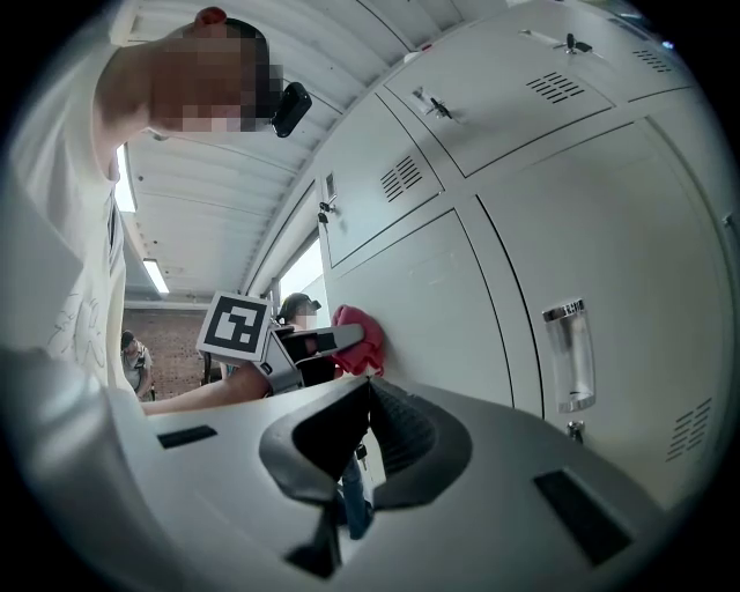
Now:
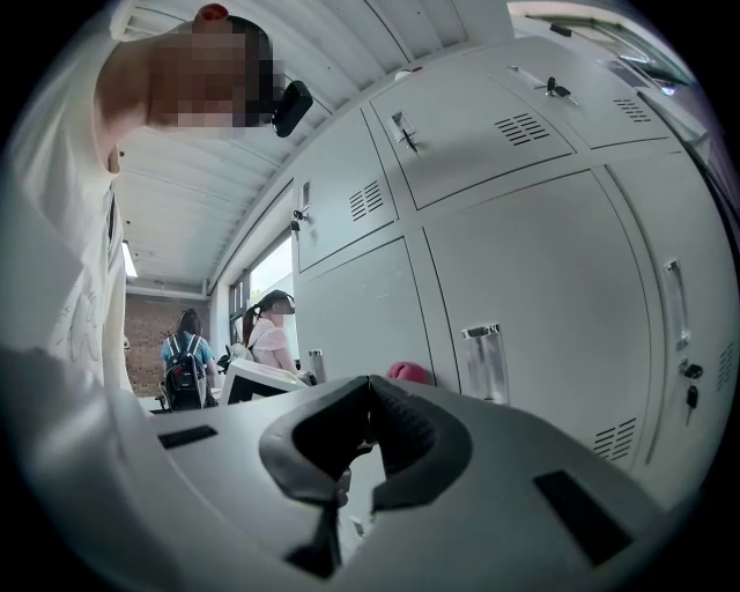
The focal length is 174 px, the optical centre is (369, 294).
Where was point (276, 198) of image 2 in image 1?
[298, 203]
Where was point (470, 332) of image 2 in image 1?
[548, 314]
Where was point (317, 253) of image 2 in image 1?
[350, 244]
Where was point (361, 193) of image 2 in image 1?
[393, 171]
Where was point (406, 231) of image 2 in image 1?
[456, 202]
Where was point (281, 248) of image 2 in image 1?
[309, 252]
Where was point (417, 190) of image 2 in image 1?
[461, 157]
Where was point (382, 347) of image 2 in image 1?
[440, 343]
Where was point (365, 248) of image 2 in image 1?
[408, 228]
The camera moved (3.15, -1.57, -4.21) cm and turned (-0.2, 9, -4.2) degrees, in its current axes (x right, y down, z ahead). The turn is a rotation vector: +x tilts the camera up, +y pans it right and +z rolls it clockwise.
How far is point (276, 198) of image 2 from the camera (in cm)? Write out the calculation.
Match in image 1: (298, 203)
Lens distortion: too large to triangulate
Estimated depth ≈ 152.1 cm
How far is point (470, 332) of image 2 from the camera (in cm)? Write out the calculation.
Match in image 1: (548, 314)
Lens distortion: too large to triangulate
Estimated depth ≈ 18.9 cm
